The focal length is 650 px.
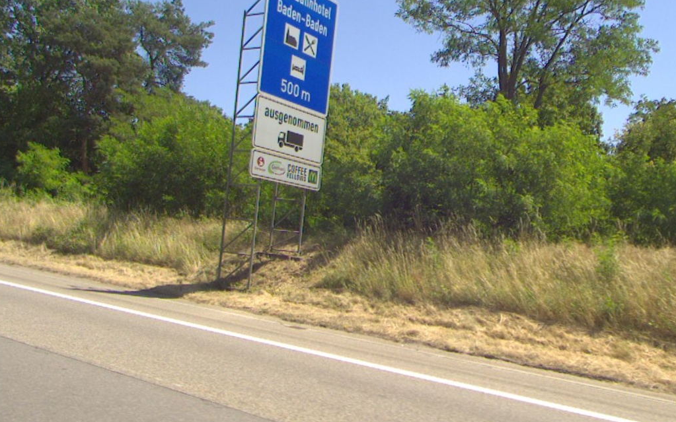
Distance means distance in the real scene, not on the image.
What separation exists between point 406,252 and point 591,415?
10.5m

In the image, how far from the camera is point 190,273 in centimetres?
2207

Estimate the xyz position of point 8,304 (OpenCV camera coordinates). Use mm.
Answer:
(-6286, 1780, 13352)

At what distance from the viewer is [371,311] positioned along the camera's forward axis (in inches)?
662

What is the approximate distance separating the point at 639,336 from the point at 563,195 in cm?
628

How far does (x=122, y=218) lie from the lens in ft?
92.0

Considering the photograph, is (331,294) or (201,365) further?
(331,294)

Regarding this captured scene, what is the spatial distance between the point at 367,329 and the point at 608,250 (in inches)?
233

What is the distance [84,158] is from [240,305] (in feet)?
104

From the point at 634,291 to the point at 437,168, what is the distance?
861cm

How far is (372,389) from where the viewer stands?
8.15 m

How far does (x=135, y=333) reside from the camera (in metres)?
11.1

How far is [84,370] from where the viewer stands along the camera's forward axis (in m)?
7.55

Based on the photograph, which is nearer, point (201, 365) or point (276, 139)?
point (201, 365)

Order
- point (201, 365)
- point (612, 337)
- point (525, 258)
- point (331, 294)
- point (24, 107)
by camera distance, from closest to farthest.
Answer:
point (201, 365) < point (612, 337) < point (525, 258) < point (331, 294) < point (24, 107)

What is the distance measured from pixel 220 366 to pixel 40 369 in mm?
2189

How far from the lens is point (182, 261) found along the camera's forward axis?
22824mm

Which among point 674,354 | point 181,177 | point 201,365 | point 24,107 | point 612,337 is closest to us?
point 201,365

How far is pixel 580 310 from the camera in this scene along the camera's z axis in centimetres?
1402

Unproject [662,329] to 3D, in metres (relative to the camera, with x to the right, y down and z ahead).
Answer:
(6.79, 2.35, 12.80)

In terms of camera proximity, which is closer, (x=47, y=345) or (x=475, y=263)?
(x=47, y=345)

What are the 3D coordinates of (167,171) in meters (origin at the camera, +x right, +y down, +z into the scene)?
(-6.82, -1.49, 27.83)

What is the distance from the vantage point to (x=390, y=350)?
13.0 meters
